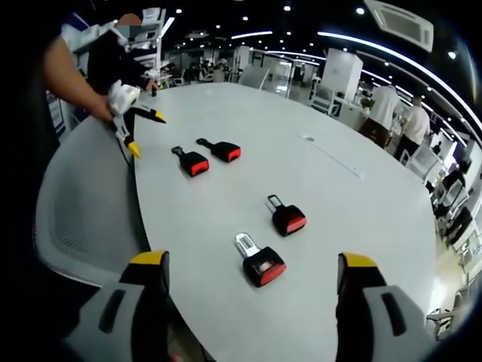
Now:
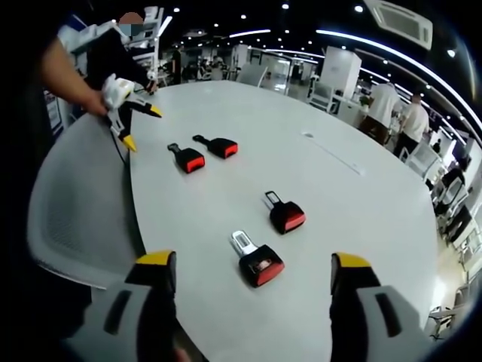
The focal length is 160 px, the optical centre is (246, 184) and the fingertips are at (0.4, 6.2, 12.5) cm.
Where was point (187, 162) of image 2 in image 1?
[191, 166]
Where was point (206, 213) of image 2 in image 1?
[211, 216]
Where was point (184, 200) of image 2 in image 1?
[189, 203]
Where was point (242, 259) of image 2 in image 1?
[245, 261]
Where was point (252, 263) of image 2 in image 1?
[255, 265]
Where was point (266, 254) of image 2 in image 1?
[269, 256]
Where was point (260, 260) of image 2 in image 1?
[262, 261]
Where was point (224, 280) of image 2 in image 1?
[227, 282]
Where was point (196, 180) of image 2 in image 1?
[201, 184]
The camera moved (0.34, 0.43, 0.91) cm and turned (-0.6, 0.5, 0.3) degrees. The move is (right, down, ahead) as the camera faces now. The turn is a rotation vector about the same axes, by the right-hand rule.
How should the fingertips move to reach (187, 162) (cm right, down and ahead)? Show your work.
Match in image 1: (191, 166)
Lens distortion: small
Without the rotation = (191, 166) rotated by (0.6, -0.5, -0.3) degrees = (189, 165)
Parallax in y = 165 - 162 = 3 px, too small to triangulate
Depth: about 31.3 cm
Right of the camera: about -12.2 cm
Down from the camera: about -4.6 cm
Offset = (right, down, depth) - fingertips = (-12.2, -4.6, 31.3) - (0.4, 6.2, 12.5) = (-12.6, -10.8, 18.8) cm
Between the fingers? no
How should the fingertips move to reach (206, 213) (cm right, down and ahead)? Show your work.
Match in image 1: (211, 216)
Lens distortion: small
Without the rotation = (211, 216) rotated by (0.6, -0.5, -0.3) degrees = (210, 215)
Parallax in x = 210 - 206 = 4 px, too small to triangulate
Depth: about 26.0 cm
Right of the camera = (x - centre x) * depth / focal length = (206 - 246) * 26.0 / 160 = -6.5 cm
Down from the camera = (y - centre y) * depth / focal length = (213 - 184) * 26.0 / 160 = 4.7 cm
Offset = (right, down, depth) - fingertips = (-6.5, 4.7, 26.0) - (0.4, 6.2, 12.5) = (-6.9, -1.5, 13.5) cm
Between the fingers? no
